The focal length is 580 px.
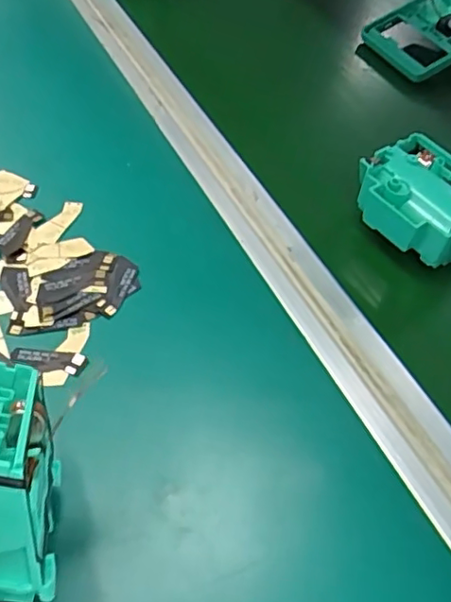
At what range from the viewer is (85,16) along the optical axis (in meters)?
0.494

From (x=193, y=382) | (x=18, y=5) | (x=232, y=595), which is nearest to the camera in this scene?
(x=232, y=595)

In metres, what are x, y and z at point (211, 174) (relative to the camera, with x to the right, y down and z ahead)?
(-0.009, -0.082, 0.376)

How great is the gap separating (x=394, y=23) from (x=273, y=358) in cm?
36.8

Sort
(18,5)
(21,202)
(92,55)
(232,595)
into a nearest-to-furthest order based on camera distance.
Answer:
(232,595)
(21,202)
(92,55)
(18,5)

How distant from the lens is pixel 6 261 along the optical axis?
319 millimetres

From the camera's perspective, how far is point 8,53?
1.494ft

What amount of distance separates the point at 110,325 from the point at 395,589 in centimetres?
17.5

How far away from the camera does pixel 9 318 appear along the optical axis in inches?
11.75

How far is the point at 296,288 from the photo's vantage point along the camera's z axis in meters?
0.318

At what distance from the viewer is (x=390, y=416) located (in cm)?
27.5

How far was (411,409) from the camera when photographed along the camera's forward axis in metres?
0.279

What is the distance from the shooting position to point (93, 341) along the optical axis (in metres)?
0.294

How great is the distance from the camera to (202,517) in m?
0.255

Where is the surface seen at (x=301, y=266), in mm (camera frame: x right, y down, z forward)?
(43, -20, 331)

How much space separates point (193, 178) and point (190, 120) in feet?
0.218

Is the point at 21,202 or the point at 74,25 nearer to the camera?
the point at 21,202

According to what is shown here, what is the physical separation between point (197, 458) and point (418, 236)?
0.170m

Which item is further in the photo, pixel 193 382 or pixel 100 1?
pixel 100 1

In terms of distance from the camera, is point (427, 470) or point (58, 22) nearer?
point (427, 470)

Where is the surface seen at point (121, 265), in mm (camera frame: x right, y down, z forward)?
(-56, -20, 320)

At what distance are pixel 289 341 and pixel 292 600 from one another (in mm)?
114

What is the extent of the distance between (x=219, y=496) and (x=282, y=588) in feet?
0.144
